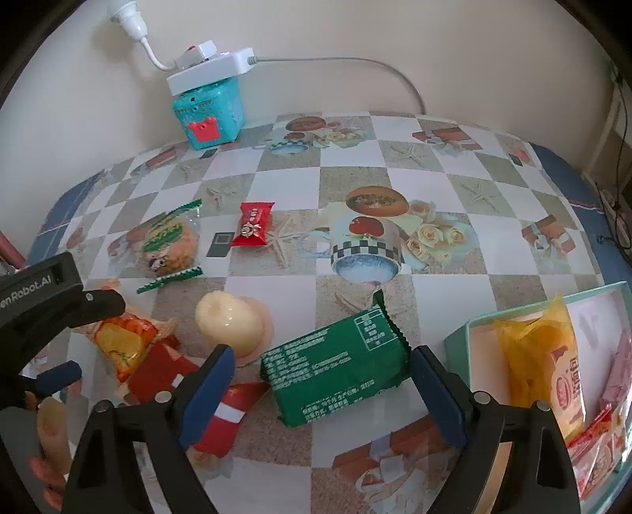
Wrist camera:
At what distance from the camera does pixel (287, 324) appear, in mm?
Roughly 150 millimeters.
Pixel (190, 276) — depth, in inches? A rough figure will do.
About 6 inches from the camera.
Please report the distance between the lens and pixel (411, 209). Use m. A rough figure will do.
The depth is 0.19 meters.
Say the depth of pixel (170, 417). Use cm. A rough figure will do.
Around 6 centimeters.
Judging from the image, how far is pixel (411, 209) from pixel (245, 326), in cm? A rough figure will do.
Approximately 16 centimeters.
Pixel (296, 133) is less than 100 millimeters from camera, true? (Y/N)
N.
